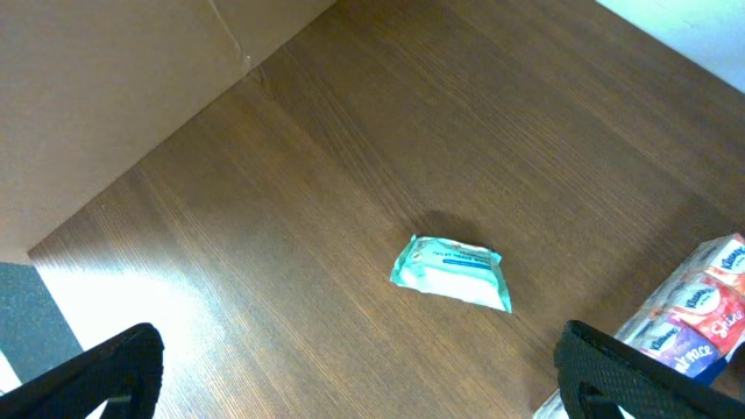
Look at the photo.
* **fingertips → the teal wipes packet:** 30.6 cm
